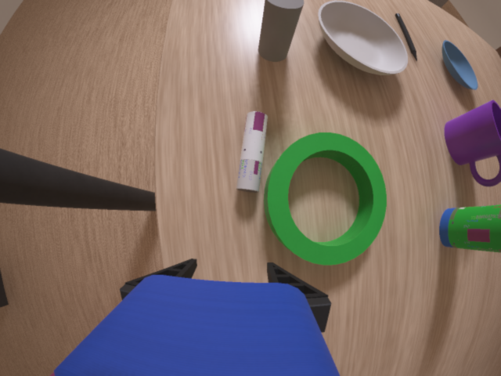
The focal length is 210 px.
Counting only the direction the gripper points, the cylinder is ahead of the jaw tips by 3.1 cm.
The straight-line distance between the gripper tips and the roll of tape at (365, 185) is 13.1 cm.
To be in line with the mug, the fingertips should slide 28.1 cm right.
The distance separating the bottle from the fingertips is 24.4 cm.
